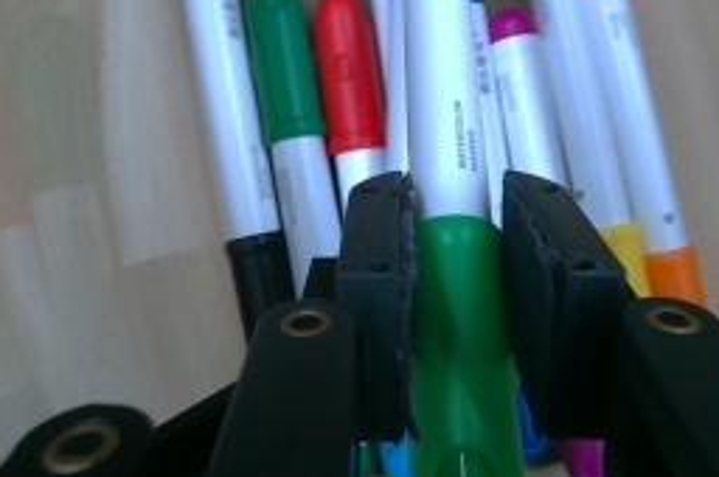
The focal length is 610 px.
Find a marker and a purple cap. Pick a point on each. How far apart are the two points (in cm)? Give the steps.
Marker: at (282, 57), depth ≈ 16.7 cm
Purple cap: at (515, 23), depth ≈ 17.8 cm
Gap in the image plane ≈ 6.7 cm
Depth gap = 17.8 − 16.7 = 1.1 cm
Distance = √(gap in the image plane² + depth gap²) = √(6.7² + 1.1²) = 6.8 cm
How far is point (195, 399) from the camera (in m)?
0.175
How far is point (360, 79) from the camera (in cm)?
16.7
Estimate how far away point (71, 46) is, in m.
0.181
